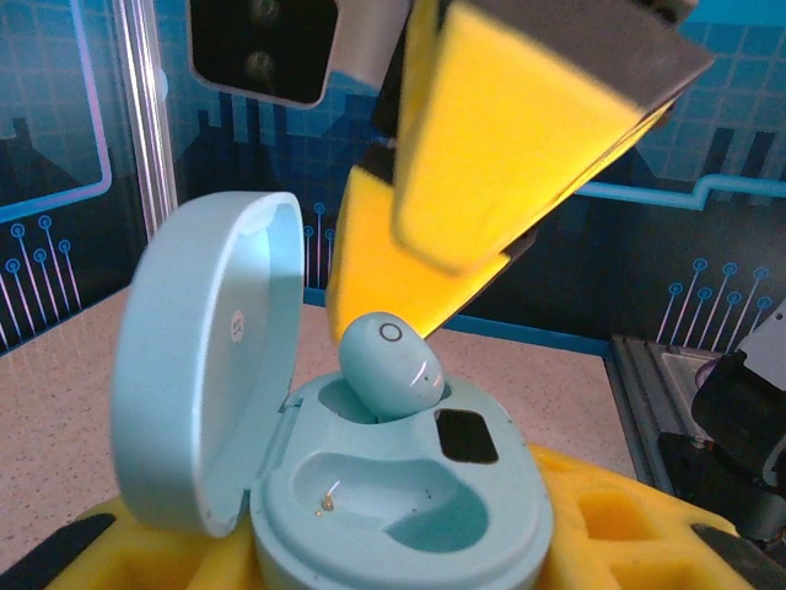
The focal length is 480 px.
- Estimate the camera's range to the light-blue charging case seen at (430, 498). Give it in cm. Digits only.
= 7.0
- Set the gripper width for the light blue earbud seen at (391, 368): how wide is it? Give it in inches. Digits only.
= 0.6
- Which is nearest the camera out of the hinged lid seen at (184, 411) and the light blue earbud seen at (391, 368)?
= hinged lid
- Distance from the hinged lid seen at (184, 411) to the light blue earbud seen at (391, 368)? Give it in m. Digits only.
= 0.037
